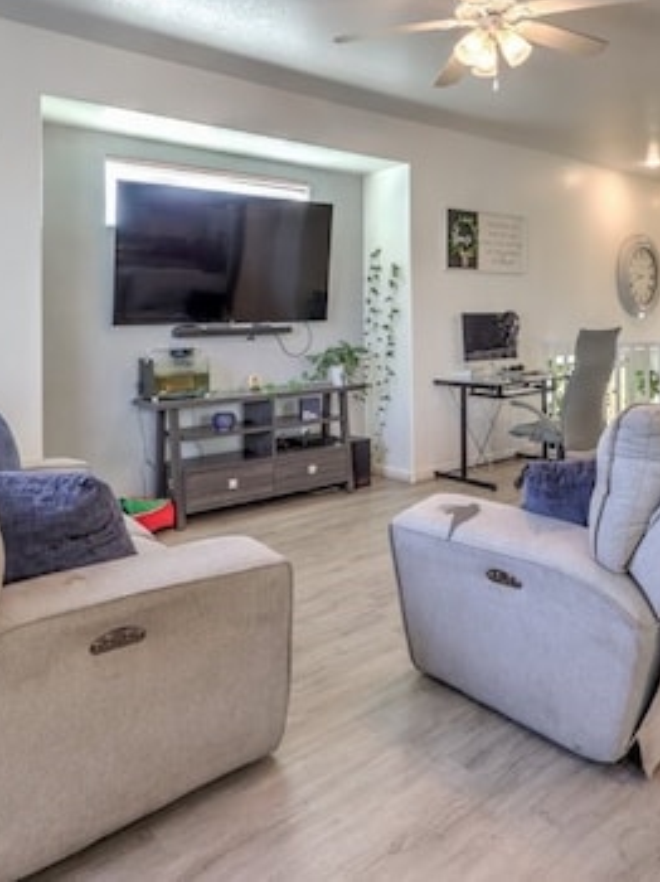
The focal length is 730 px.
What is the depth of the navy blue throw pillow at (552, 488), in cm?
212.9
